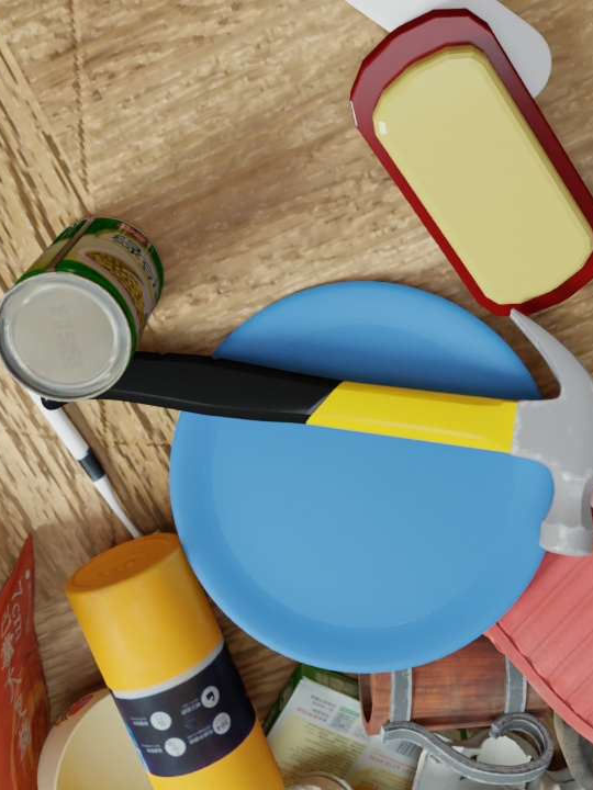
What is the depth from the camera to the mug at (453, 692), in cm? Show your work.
Opposite edges: (361, 706), (544, 702)
Physical span parallel to the image plane ≈ 11.6 cm
Span in pixels = √((544 - 361)² + (706 - 702)²) = 183 px
Focal length ≈ 1010 px
Distance from the camera = focal length · physical span / span in pixels = 1010 · 11.6 / 183 = 64.0 cm
